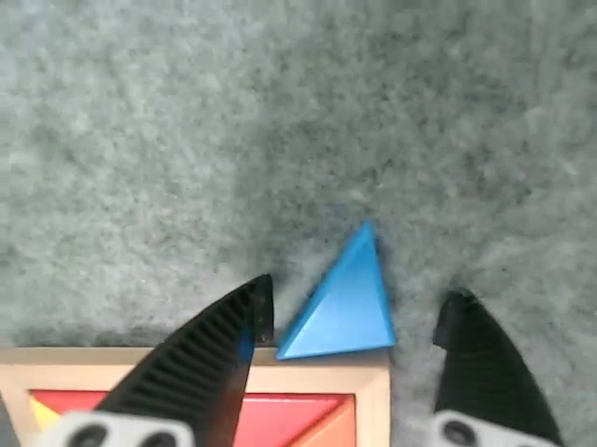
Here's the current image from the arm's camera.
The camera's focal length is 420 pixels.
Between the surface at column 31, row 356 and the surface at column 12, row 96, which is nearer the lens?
The surface at column 12, row 96 is the nearer one.
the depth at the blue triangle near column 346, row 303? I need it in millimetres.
Somewhere near 114 mm.
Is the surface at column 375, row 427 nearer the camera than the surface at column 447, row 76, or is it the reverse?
The closer one is the surface at column 447, row 76.
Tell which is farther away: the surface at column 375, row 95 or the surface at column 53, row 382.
I think the surface at column 53, row 382.
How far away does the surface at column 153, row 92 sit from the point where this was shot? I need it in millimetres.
Looks like 106 mm.
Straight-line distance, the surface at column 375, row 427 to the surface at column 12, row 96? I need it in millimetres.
The distance is about 136 mm.
